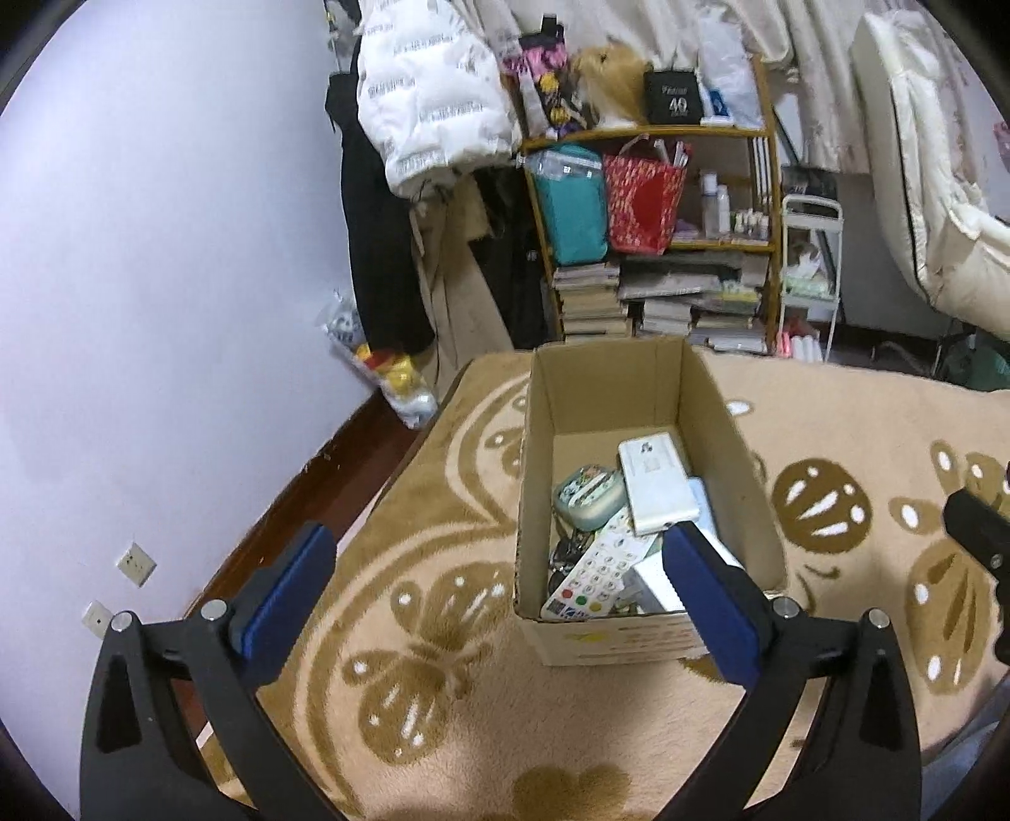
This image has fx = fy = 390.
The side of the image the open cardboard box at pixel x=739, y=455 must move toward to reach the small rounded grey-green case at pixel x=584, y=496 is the left.
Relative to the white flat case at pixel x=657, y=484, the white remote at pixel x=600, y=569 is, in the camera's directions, 54 millimetres left, 54 millimetres down and 35 millimetres back.
